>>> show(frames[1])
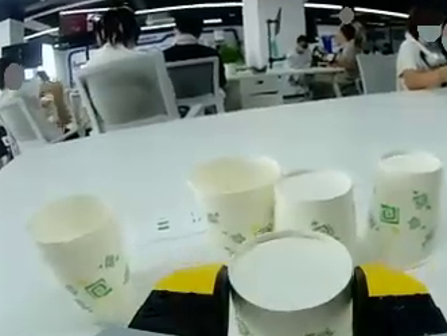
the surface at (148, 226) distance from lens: 0.324 m.
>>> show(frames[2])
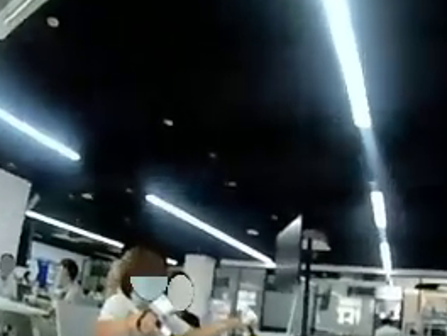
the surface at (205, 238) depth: 5.638 m.
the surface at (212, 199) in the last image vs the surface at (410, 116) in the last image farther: The surface at (212, 199) in the last image.
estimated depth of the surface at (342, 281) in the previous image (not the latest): 0.092 m.
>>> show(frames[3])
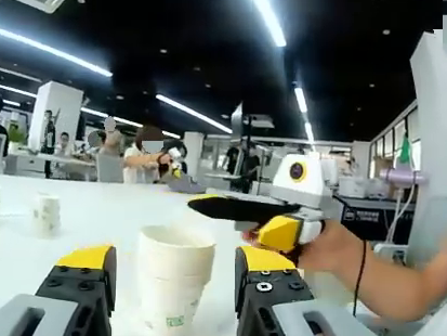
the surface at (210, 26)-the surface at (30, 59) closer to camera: The surface at (210, 26).
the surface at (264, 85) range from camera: 4.123 m.
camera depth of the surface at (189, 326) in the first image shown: 0.078 m.
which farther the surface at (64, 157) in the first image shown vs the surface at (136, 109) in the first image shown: The surface at (136, 109) in the first image shown.
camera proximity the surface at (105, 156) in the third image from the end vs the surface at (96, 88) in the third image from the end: The surface at (105, 156) in the third image from the end.
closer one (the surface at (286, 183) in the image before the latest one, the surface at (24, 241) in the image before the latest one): The surface at (286, 183) in the image before the latest one.
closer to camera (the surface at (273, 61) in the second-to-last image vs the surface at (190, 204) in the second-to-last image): The surface at (273, 61) in the second-to-last image.
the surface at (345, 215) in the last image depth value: 2.508 m.
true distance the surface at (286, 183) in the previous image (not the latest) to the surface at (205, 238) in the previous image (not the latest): 1.984 m.
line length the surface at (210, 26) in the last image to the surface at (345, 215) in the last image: 2.944 m.
